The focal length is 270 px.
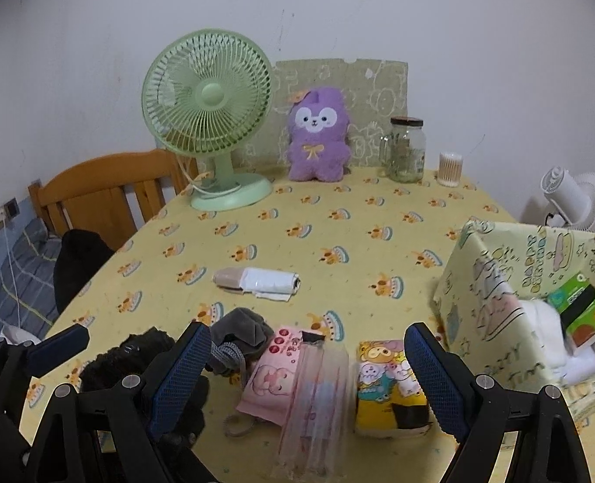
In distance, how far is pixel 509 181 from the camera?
588mm

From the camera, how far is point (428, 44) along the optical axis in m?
0.46

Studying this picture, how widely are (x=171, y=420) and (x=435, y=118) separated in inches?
28.25

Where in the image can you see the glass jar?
(406, 149)

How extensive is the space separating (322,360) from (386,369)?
4.7cm

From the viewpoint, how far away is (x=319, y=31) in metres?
0.48

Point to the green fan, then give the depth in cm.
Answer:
(208, 98), 33.9 cm

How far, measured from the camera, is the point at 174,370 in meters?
0.08

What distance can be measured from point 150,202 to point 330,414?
79.5 cm

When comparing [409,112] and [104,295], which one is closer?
[104,295]

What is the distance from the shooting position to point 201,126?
36.7cm

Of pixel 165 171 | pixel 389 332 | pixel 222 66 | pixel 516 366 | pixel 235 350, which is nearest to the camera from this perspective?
pixel 516 366

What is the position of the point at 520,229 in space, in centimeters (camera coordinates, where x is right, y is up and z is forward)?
(18.5, 1.2, 16.8)

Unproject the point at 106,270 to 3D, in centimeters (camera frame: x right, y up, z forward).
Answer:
(-29.7, -4.1, 33.8)

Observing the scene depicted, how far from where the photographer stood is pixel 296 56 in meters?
0.53

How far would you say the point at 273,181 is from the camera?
23.45 inches

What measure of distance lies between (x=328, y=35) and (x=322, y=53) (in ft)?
0.17

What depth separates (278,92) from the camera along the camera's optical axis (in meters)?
0.58

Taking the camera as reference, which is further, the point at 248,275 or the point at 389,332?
the point at 248,275
